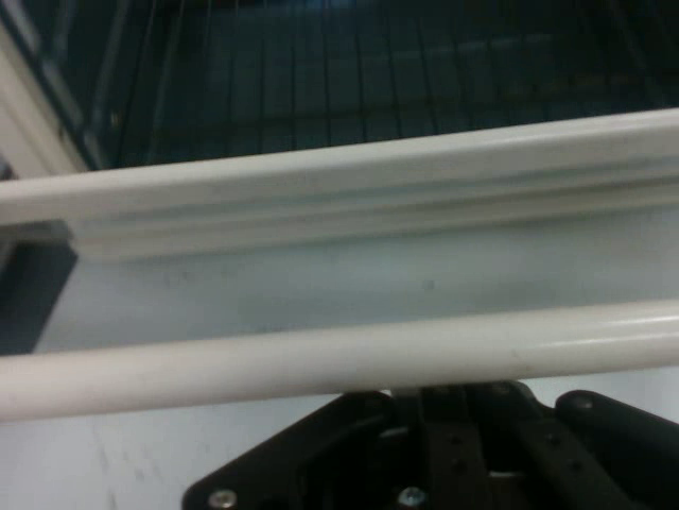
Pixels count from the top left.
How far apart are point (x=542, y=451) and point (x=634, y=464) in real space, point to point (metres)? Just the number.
0.029
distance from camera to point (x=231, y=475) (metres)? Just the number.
0.107
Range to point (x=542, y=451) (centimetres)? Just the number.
10.7
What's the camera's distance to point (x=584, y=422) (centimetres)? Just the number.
12.9
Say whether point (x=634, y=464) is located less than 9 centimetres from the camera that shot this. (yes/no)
No
